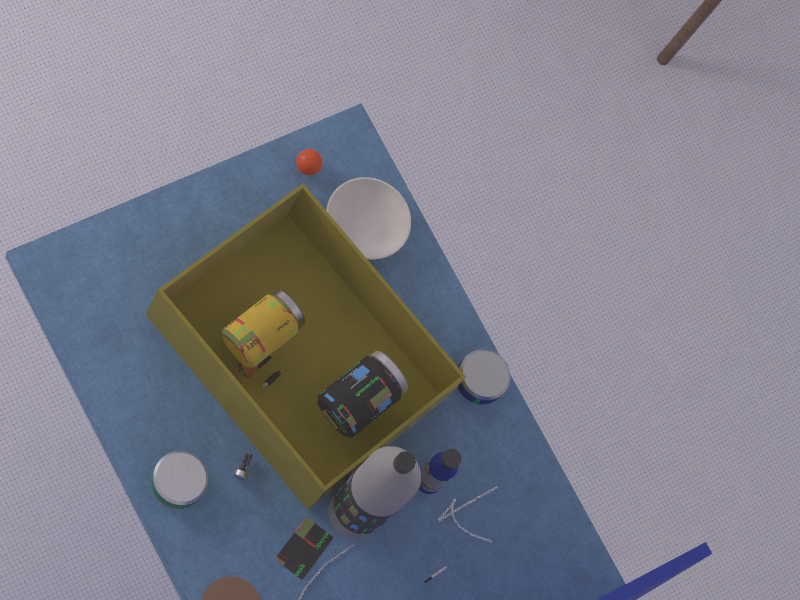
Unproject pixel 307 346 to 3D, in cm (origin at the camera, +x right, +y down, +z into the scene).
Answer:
(-14.7, 7.4, 383.2)

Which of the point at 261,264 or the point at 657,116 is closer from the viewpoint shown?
the point at 261,264

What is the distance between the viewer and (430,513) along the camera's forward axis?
12.459 feet

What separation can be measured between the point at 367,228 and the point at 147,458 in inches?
21.17

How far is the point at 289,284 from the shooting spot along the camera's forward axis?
3859mm

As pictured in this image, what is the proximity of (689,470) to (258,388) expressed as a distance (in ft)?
4.531

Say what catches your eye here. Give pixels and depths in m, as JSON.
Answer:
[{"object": "ball", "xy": [309, 162], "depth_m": 3.895}, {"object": "bowl", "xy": [371, 216], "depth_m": 3.932}]

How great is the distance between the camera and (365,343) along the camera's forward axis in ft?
12.661

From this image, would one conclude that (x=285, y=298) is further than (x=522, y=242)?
No

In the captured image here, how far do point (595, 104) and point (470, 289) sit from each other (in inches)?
20.59

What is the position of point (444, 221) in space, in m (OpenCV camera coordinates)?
(0.091, -0.161, 4.929)

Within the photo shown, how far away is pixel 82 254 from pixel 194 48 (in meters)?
1.209

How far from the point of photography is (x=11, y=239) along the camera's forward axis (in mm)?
4682

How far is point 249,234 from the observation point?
3803 mm

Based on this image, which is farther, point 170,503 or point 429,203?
point 429,203

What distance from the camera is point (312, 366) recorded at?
3.824 m

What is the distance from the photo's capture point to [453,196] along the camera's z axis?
16.247 ft

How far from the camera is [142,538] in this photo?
179.39 inches
